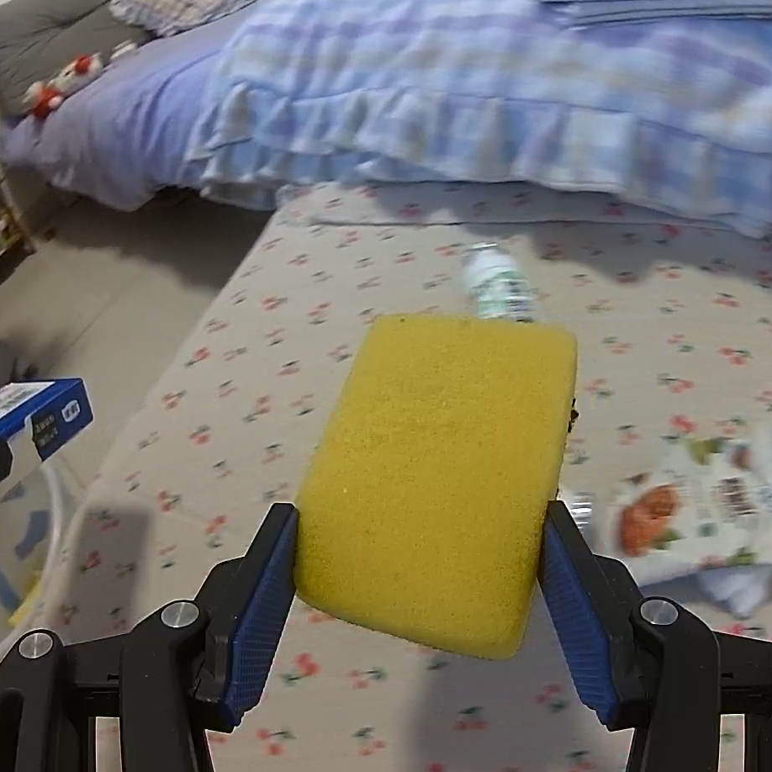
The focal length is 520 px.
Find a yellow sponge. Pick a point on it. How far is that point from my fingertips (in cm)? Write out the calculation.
Where the fingertips would meet: pixel (424, 526), depth ≈ 12.9 cm
Yellow sponge: pixel (441, 479), depth ≈ 11.8 cm
Ahead = object depth − fingertip depth = 11.8 − 12.9 = -1.1 cm
Right of the fingertips ≈ 0.4 cm
Down from the fingertips ≈ -1.4 cm
Distance = √(ahead² + right² + down²) = √((-1.1)² + 0.4² + (-1.4)²) = 1.8 cm
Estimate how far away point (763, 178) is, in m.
0.246
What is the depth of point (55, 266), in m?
1.195
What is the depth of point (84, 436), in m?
0.747
